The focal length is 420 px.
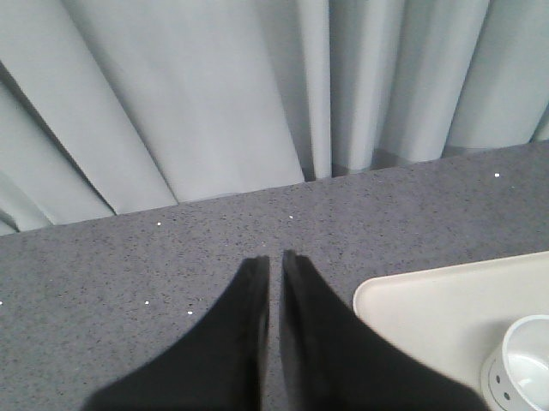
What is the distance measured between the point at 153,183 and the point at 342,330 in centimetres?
52.6

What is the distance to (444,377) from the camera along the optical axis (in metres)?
0.063

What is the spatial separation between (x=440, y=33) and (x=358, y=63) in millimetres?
98

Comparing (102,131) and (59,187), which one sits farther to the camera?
(59,187)

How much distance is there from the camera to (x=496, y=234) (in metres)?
0.549

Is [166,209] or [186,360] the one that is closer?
[186,360]

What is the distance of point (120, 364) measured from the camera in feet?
1.570

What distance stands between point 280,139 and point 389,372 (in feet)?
1.651

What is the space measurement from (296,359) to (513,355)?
46.1 centimetres

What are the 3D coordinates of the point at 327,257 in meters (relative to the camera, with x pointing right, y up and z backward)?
(0.068, -0.092, -0.546)

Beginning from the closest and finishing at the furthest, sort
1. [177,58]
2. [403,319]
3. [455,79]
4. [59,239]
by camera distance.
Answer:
[177,58] < [403,319] < [455,79] < [59,239]

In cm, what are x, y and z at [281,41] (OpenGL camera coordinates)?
(0.7, 16.2, -47.2)

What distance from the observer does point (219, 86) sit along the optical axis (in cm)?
48.0

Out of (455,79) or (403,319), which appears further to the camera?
(455,79)

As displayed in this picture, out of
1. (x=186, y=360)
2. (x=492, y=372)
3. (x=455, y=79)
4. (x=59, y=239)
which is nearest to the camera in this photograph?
(x=186, y=360)

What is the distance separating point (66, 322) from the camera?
515 mm

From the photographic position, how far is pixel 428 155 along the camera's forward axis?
637 millimetres

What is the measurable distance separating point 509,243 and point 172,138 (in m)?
0.448

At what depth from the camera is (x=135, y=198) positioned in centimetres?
58.9

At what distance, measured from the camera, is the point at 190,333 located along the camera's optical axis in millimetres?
77

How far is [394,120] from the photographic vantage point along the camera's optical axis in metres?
0.627

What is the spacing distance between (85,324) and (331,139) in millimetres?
396

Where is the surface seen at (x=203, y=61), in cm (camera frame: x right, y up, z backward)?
(-7.7, 13.5, -45.3)
